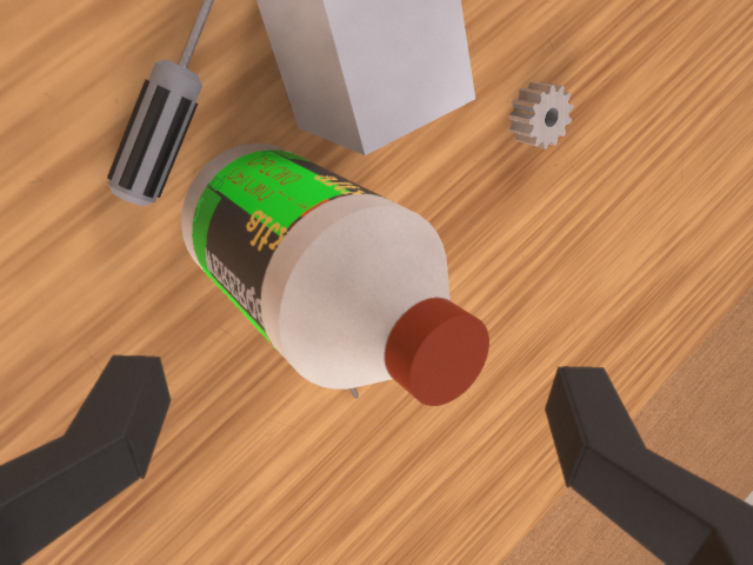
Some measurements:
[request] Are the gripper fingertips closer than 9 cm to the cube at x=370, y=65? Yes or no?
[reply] no
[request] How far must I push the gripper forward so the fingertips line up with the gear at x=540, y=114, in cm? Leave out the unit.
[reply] 23.6
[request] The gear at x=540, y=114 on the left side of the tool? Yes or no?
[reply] no
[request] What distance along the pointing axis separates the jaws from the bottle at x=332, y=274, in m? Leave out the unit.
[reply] 0.057
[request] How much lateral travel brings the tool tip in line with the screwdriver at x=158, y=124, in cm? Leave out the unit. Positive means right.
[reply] -7.8
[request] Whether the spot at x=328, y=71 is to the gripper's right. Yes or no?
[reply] no
